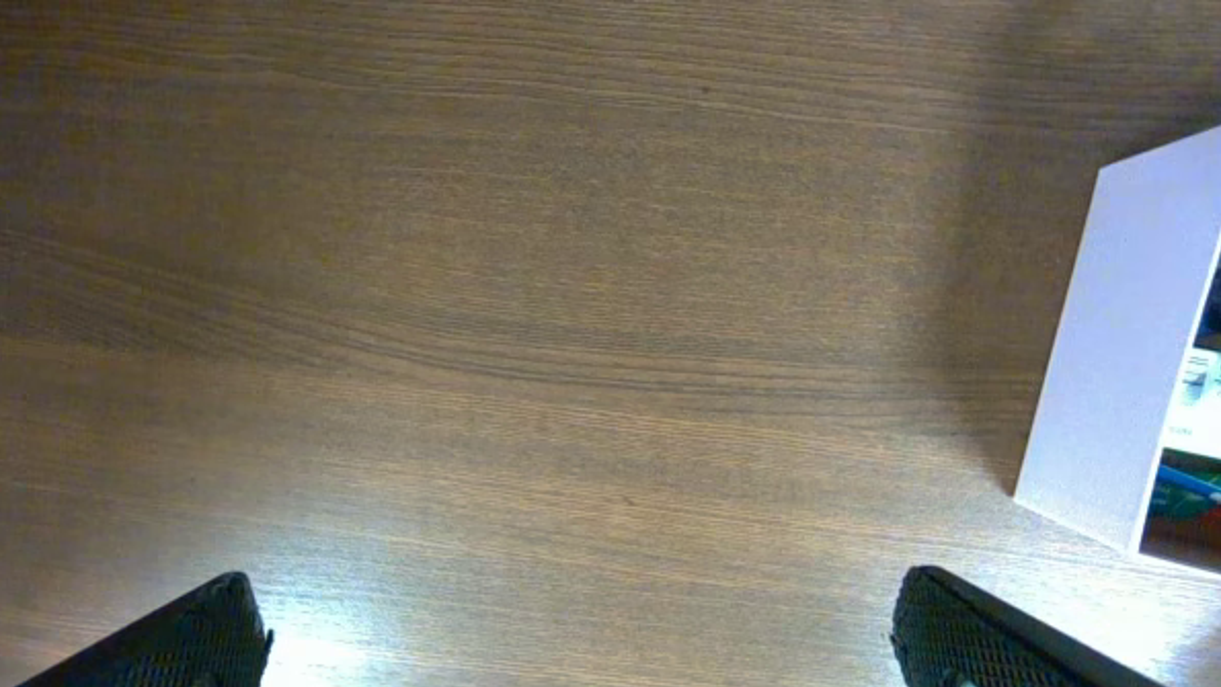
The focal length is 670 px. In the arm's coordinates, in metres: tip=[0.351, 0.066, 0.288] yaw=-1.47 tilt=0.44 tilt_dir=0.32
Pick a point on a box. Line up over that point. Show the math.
Box: pixel (1129, 472)
Spot straight below the gripper: (637, 414)
Error right in the picture ≈ 0.221 m
Error up in the picture ≈ -0.013 m
Picture right, in the arm's axes = (cos(yaw), sin(yaw)) = (cos(-1.47), sin(-1.47)) = (0.101, -0.995)
Picture up, in the arm's axes = (-sin(yaw), cos(yaw)) = (0.995, 0.101)
Move = error right × picture right + error up × picture up = 0.221 × (0.101, -0.995) + (-0.013) × (0.995, 0.101) = (0.009, -0.221) m
Goal = tip + move = (0.351, 0.066) + (0.009, -0.221) = (0.360, -0.155) m
Distance to move = √(0.009² + (-0.221)²) = 0.221 m
Lined up to begin with (within 0.02 m)? 0.221 ≥ 0.02, so no
